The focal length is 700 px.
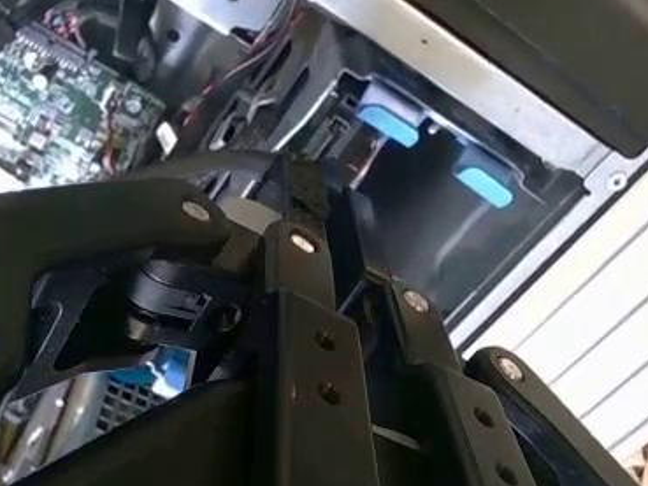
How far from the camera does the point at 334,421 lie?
0.260 feet

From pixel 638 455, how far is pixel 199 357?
1.905ft

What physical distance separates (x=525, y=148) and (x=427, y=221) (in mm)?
69

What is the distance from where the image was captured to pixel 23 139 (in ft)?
1.027

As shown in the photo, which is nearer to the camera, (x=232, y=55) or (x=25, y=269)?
(x=25, y=269)

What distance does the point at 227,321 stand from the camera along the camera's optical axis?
0.114 metres

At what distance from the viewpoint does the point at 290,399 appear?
79 millimetres

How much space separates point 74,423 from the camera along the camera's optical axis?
0.262 m

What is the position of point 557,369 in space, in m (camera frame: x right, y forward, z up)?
(0.143, 0.434, -0.078)

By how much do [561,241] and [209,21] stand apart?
0.124 meters

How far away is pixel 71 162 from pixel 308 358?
26.7 cm

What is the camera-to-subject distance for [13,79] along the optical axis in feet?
0.980

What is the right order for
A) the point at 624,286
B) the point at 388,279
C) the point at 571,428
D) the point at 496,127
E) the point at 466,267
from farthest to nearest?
the point at 624,286 > the point at 466,267 > the point at 496,127 > the point at 388,279 > the point at 571,428

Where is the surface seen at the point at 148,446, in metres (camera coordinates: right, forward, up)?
(-0.019, 0.073, -0.022)

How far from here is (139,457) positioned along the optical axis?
0.072 m

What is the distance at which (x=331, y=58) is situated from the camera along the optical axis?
18.3 cm

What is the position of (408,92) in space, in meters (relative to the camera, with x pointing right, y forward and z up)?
(0.021, 0.172, 0.037)

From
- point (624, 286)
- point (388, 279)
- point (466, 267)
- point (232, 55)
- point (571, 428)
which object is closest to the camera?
point (571, 428)

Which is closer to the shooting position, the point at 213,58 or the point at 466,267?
the point at 466,267

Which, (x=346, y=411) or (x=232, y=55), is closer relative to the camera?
(x=346, y=411)

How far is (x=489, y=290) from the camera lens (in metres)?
0.194

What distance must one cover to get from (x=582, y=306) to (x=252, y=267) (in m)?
0.338

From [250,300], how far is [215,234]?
12 millimetres
